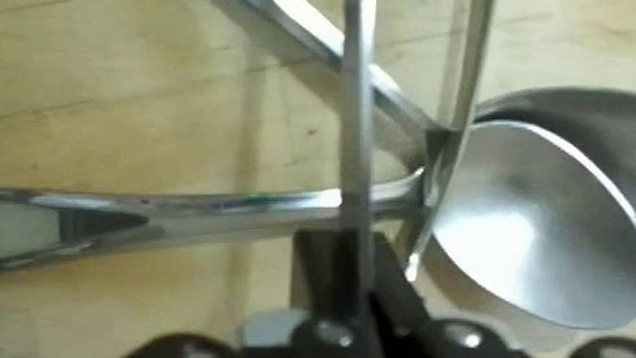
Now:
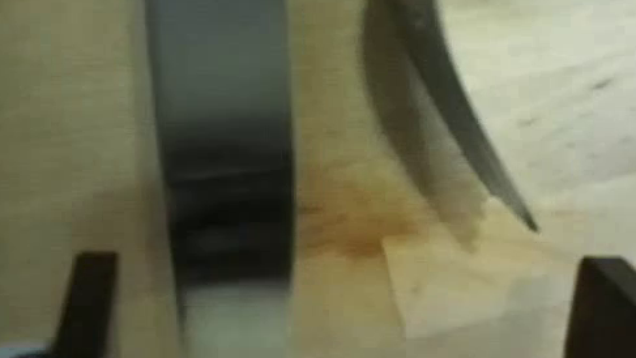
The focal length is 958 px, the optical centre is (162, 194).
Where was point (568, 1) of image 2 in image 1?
out of view
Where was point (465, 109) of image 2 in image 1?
out of view
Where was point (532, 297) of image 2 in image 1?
out of view
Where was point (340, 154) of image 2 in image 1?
out of view
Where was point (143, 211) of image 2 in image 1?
out of view
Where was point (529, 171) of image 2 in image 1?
out of view
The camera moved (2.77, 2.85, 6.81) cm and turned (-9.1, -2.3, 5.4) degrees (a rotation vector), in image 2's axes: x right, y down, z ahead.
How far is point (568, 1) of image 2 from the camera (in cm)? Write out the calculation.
Same point in image 1: out of view, so can't triangulate
Estimated depth ≈ 16.3 cm
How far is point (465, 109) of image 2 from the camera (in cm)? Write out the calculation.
Same point in image 1: out of view, so can't triangulate
Estimated depth ≈ 16.8 cm
